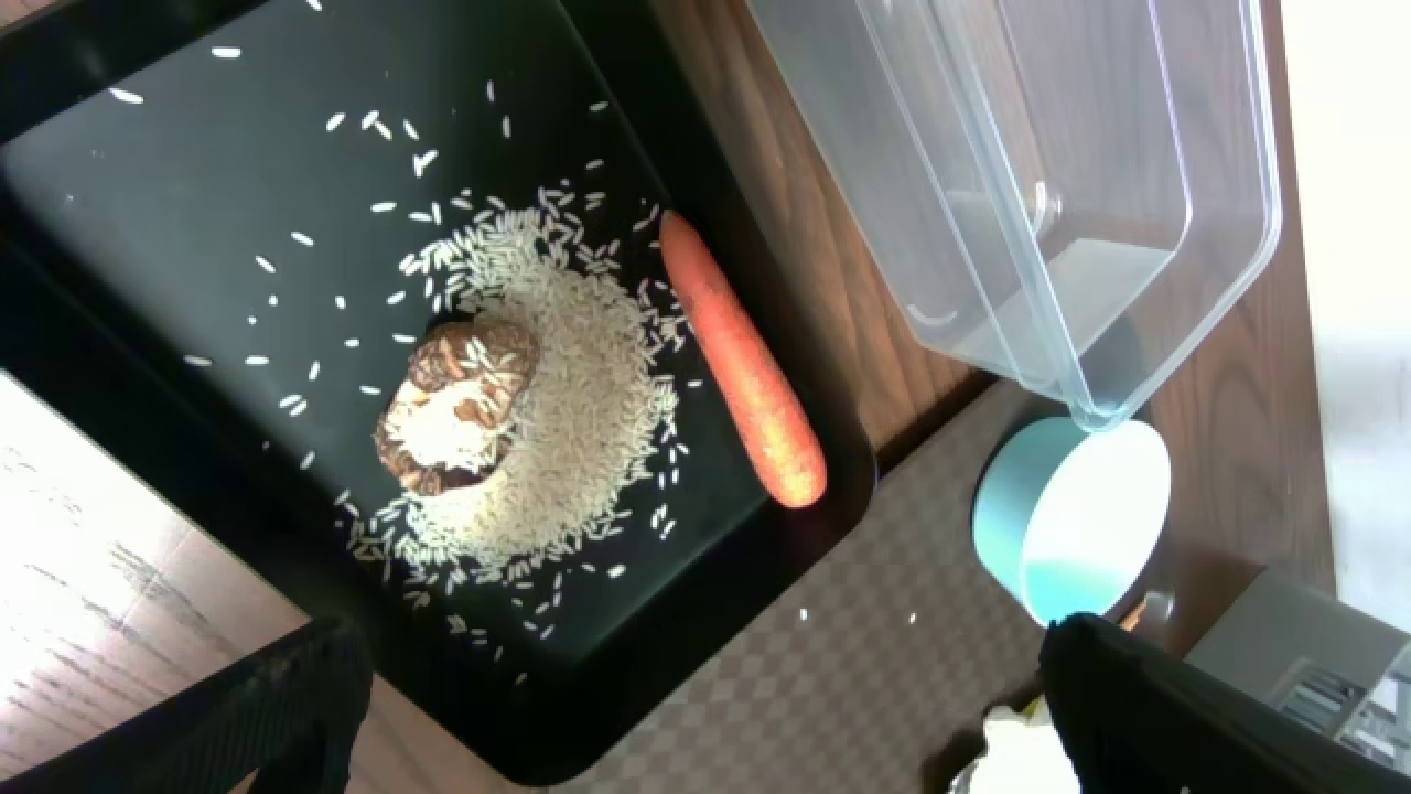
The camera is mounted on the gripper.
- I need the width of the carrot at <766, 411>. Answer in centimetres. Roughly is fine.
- 2 cm
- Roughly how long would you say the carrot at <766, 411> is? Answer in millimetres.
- 132 mm
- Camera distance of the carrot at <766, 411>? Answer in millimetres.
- 287 mm
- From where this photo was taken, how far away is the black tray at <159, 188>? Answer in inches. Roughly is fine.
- 8 in
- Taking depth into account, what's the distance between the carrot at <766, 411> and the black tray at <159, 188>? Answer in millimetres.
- 207 mm
